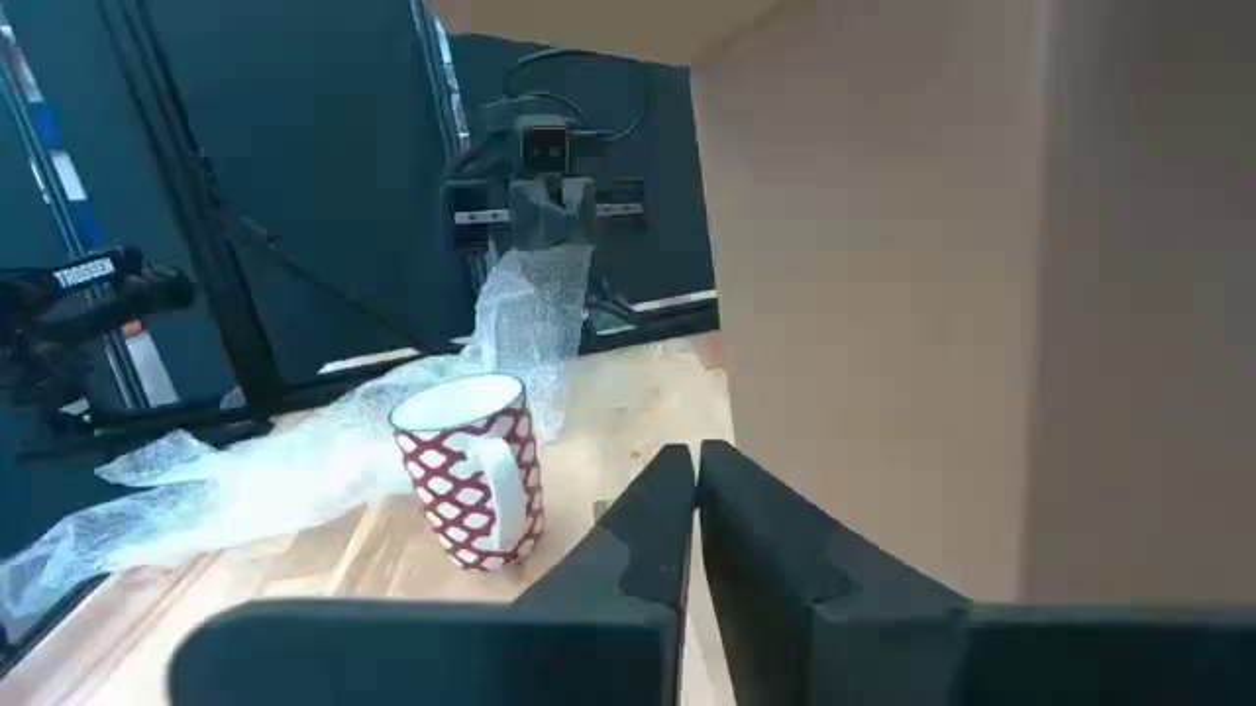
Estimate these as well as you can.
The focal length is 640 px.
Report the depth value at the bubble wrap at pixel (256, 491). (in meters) It's about 0.568 meters away.
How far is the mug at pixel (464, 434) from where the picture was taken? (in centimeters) About 36.4 centimeters from the camera.
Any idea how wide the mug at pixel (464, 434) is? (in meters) Looks like 0.075 meters.
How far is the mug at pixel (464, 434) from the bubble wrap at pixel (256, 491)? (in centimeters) They're about 32.5 centimeters apart.
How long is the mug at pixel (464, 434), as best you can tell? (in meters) around 0.126 meters
